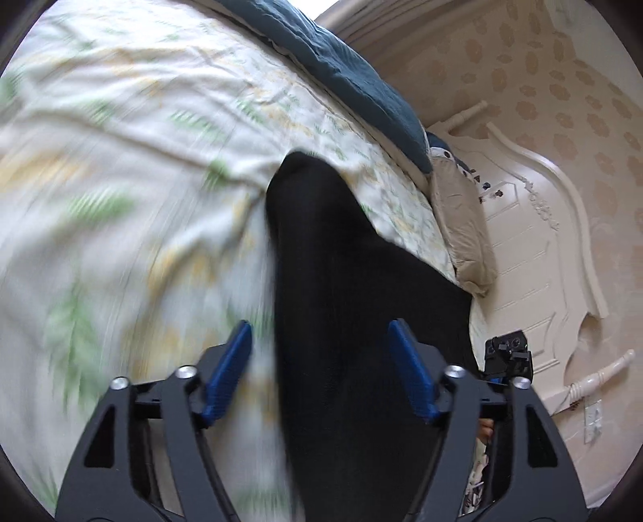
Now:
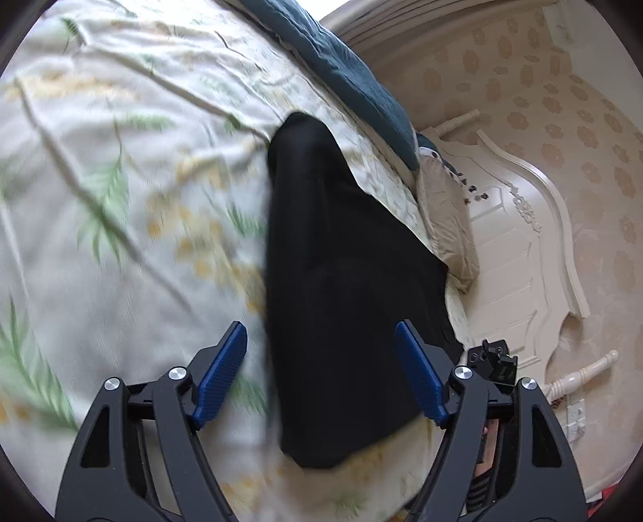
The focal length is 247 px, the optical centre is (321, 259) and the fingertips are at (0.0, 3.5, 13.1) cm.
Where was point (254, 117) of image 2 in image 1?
[246, 156]
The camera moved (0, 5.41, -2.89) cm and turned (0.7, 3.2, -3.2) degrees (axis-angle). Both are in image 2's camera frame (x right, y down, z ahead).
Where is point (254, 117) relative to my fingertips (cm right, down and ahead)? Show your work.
Same point in image 1: (246, 156)
Lens distortion: too large to triangulate
Depth ≈ 20.0 cm
Right of the camera ≈ -6.3 cm
Down from the camera ≈ -13.4 cm
Offset = (right, down, depth) − fingertips = (-6.3, -13.4, 20.0) − (0.0, 3.5, 13.1) = (-6.3, -16.9, 6.9) cm
Would closing now pinch that exact spot? no
